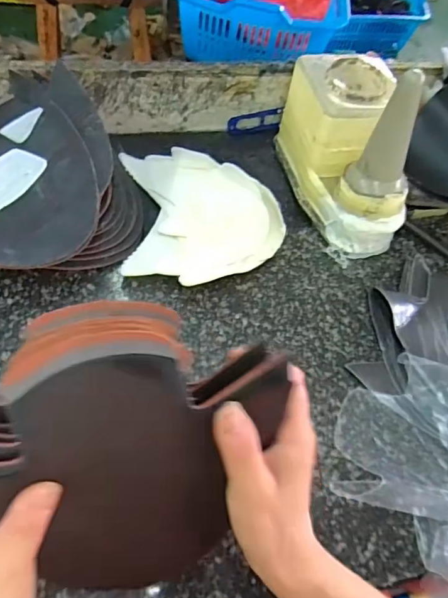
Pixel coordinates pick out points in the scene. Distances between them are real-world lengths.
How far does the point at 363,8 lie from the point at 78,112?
7.288 feet

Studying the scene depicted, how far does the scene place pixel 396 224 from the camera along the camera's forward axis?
19.63 inches

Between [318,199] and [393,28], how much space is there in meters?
2.03

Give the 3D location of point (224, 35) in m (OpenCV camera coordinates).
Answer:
(0.000, -0.605, 1.082)

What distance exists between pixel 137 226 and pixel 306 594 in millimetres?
365

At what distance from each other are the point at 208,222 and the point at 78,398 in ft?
1.00

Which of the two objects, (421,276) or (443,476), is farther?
(421,276)

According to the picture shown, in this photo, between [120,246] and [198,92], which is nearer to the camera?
[120,246]

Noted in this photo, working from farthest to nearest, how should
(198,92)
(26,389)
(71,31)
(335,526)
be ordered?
(71,31) > (198,92) > (335,526) > (26,389)

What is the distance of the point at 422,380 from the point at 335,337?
3.48 inches

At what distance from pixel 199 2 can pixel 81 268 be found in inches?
34.66

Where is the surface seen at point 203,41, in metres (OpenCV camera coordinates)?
(-0.049, -0.605, 1.108)

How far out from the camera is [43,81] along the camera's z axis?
508 millimetres

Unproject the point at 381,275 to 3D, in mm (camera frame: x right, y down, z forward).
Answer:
(172, -25, 518)

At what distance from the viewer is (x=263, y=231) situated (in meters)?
0.51

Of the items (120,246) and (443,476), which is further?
(120,246)

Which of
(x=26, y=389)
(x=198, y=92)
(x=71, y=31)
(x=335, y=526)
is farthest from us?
(x=71, y=31)

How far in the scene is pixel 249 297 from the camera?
484 millimetres

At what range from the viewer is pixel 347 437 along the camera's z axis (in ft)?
1.40

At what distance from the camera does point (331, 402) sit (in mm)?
440

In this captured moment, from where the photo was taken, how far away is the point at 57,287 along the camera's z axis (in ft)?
1.52

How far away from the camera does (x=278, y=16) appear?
103.0 centimetres

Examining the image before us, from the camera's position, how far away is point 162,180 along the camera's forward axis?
21.72 inches
